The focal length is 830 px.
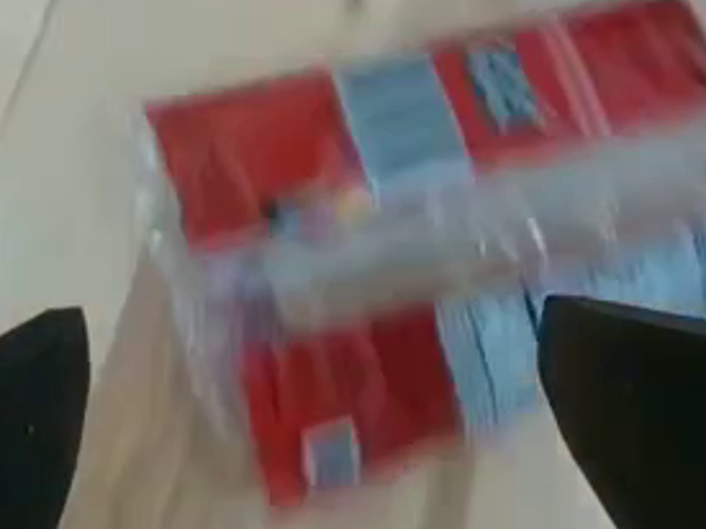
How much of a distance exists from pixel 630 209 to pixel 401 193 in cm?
6.3

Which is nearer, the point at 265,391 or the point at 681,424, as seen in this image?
the point at 681,424

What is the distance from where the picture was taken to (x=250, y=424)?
190 millimetres

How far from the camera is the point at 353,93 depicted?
211 millimetres

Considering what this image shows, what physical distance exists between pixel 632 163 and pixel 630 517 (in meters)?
0.155

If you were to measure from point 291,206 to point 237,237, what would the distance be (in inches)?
0.60

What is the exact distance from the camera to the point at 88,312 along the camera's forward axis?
204mm

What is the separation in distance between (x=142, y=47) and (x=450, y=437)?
13.0 cm

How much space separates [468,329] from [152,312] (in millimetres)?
78

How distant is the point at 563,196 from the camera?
0.729ft

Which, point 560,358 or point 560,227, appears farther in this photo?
point 560,227

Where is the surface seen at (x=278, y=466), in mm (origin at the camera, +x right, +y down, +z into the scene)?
(-17, 45, 190)

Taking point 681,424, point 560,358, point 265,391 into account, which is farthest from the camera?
point 265,391

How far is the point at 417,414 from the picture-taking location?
20.1cm

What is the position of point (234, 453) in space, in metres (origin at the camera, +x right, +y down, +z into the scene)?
(-0.030, 0.047, 0.211)

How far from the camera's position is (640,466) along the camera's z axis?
0.292 ft

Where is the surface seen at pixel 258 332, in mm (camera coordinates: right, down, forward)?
(-23, 16, 194)

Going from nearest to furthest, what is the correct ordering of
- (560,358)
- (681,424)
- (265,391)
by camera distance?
(681,424) < (560,358) < (265,391)

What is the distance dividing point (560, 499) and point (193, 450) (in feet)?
0.337

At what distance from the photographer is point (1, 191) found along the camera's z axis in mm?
202

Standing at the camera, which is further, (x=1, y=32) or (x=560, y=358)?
(x=1, y=32)

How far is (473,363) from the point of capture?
8.04 inches

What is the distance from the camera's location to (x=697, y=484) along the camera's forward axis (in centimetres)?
8.0
